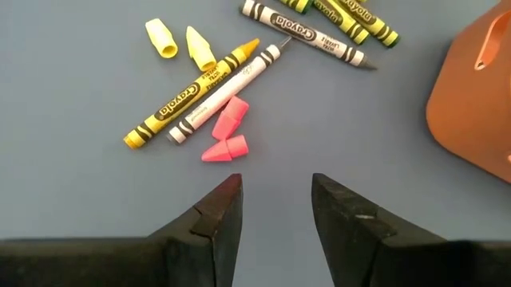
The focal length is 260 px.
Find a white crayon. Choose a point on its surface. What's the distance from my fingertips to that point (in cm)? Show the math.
Where the fingertips would meet: pixel (281, 188), depth ≈ 10.9 cm
White crayon: pixel (217, 100), depth ≈ 14.2 cm
Forward = object depth − fingertip depth = 14.2 − 10.9 = 3.3 cm
Right of the fingertips ≈ -3.1 cm
Down from the fingertips ≈ -4.2 cm
Straight-line distance = √(forward² + right² + down²) = √(3.3² + (-3.1)² + (-4.2)²) = 6.2 cm
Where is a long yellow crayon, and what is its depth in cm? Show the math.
Position in the image: (158, 119)
Edge pixels: (128, 145), (258, 39)
Size in the image = √((258 − 128)² + (145 − 39)²) = 168 px
True size ≈ 9.2 cm
Depth = focal length × true size ÷ size in the image = 260 × 9.2 ÷ 168 = 14.2 cm
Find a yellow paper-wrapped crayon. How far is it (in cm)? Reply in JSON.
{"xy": [348, 21], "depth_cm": 15.6}
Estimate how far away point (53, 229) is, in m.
0.131
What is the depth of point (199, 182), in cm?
14.2
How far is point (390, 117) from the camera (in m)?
0.160
